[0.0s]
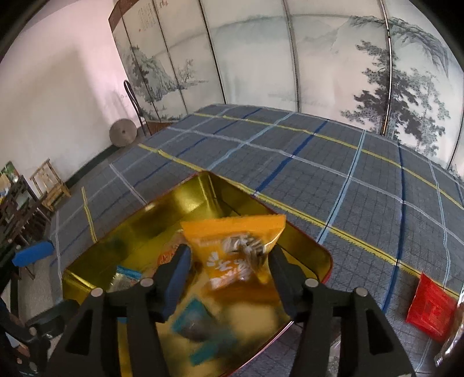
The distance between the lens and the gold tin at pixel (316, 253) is 12.1 centimeters.
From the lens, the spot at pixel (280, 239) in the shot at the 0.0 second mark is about 16.3 centimeters away.
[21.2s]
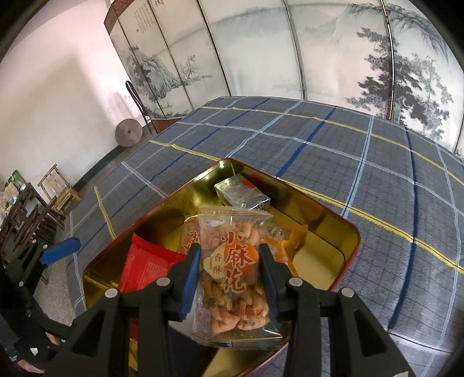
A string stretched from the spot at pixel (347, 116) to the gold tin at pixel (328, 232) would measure 34.0 centimeters.
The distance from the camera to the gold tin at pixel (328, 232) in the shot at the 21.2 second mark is 14.3 centimeters.
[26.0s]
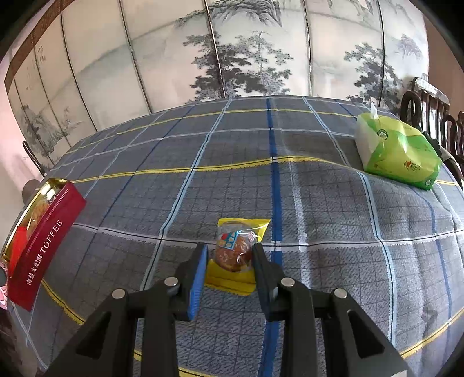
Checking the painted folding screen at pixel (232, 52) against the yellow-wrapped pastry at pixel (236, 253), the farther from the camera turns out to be the painted folding screen.
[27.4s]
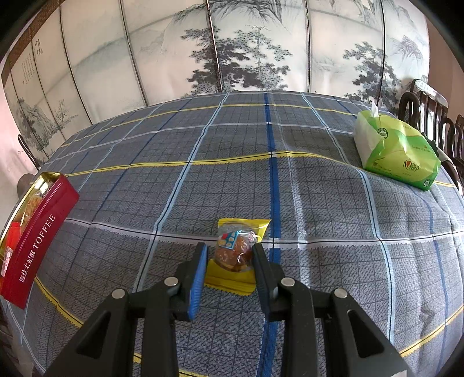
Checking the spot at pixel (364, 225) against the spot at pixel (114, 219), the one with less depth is the spot at pixel (364, 225).
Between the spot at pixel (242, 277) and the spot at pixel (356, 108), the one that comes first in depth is the spot at pixel (242, 277).
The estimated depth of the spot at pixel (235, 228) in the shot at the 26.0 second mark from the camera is 12.5 centimeters.
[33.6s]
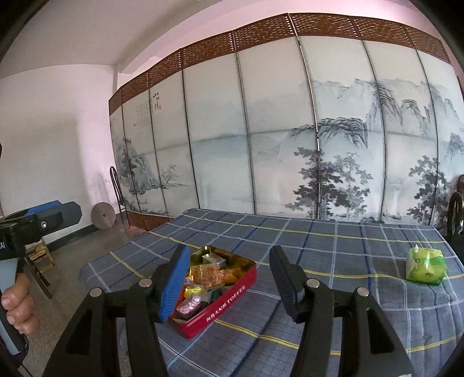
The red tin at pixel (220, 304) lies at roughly 30.7 centimeters from the camera.
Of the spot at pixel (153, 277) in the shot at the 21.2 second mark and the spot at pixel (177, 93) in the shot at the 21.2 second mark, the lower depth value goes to the spot at pixel (153, 277) in the shot at the 21.2 second mark.
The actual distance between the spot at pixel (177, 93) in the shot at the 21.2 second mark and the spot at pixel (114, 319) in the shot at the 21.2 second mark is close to 172.1 centimeters.
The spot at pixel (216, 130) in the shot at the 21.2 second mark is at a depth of 39.9 centimeters.
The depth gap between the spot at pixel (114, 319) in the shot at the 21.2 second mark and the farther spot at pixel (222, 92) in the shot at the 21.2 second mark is 105.0 centimeters.
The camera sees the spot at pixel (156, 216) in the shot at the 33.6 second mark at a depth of 197.1 centimeters.
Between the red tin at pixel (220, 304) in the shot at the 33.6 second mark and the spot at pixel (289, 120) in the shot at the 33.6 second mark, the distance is 110.0 centimeters.
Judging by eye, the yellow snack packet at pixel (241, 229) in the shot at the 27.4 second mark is 12.6 centimeters from the camera.
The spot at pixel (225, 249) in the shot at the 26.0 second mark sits 11.4 centimeters from the camera.
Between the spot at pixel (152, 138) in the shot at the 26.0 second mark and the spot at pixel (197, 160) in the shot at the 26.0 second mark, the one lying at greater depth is the spot at pixel (152, 138) in the shot at the 26.0 second mark.
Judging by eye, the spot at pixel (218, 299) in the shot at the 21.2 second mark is 9.4 centimeters from the camera.
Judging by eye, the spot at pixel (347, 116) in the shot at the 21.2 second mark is 31.6 centimeters from the camera.
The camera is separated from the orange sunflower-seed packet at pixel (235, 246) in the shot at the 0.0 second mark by 11.4 centimeters.
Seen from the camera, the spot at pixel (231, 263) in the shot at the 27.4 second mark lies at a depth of 11.0 centimeters.
